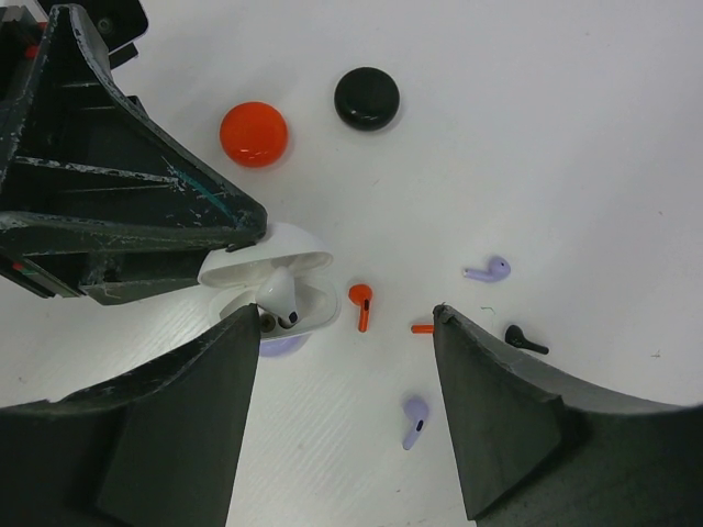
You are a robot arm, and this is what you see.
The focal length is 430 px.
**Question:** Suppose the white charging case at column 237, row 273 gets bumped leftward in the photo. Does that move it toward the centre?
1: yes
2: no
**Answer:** 2

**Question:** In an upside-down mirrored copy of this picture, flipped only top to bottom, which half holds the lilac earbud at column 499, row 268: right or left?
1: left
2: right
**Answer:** 2

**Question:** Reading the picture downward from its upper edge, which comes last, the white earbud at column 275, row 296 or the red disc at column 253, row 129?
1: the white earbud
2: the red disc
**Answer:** 1

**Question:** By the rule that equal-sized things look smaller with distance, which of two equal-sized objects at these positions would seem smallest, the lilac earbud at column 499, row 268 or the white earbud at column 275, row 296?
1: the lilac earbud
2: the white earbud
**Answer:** 1

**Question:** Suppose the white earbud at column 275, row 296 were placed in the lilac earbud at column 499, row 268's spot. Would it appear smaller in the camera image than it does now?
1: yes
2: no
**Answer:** 1

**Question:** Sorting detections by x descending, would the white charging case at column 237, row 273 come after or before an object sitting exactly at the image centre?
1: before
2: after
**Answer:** 2

